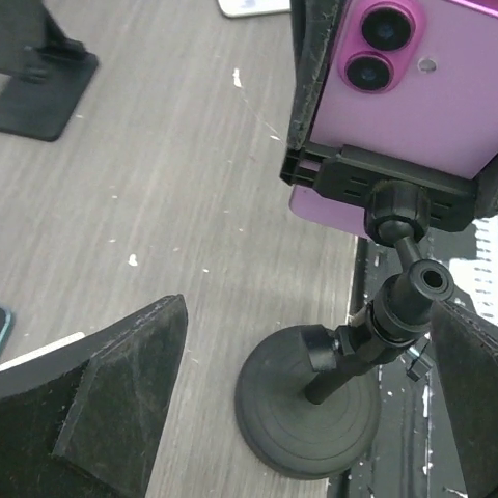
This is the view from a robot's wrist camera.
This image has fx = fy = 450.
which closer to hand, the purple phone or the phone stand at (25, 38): purple phone
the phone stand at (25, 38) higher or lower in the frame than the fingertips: higher
